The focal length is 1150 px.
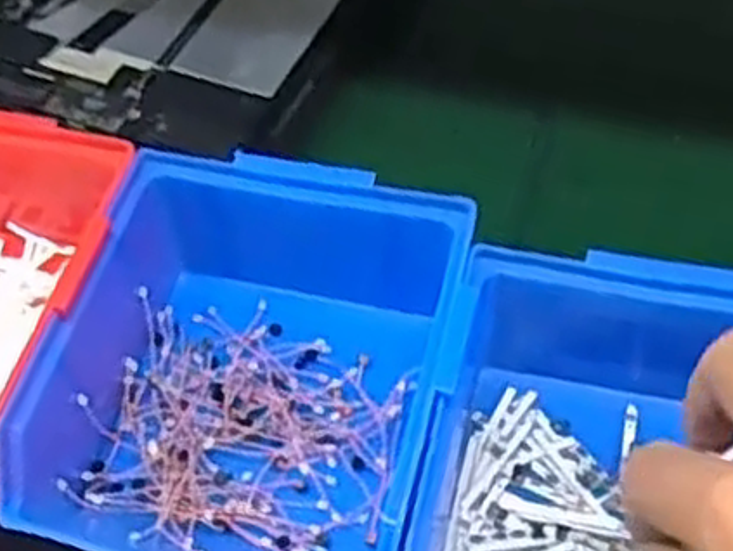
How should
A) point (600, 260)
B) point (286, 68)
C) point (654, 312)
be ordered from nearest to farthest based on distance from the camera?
point (600, 260) < point (654, 312) < point (286, 68)

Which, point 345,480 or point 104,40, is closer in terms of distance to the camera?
point 345,480

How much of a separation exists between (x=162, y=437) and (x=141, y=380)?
0.081 ft

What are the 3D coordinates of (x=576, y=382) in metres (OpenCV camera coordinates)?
(0.072, 0.037, 0.409)

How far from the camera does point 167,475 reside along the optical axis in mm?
384

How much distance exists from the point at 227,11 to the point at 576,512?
0.276 metres

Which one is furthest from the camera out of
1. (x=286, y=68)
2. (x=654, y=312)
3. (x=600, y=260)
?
(x=286, y=68)

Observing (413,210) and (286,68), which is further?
(286,68)

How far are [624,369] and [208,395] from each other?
14.4 cm

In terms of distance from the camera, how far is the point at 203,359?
16.15 inches

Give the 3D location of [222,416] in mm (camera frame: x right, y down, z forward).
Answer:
(-50, 49, 396)

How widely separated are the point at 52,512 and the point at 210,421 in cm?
6.2

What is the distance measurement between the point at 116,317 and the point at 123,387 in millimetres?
26

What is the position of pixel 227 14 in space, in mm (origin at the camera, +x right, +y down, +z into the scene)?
(-63, -120, 520)

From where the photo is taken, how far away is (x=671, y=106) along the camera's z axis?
4.043ft

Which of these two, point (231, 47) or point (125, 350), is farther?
point (231, 47)

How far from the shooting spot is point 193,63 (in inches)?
19.54

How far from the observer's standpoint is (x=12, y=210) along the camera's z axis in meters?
0.459

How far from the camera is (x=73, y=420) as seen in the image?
14.59 inches

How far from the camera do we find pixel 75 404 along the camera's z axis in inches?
14.56

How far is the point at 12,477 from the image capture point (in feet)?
1.121

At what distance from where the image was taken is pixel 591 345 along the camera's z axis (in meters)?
0.408

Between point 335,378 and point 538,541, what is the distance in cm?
8.7
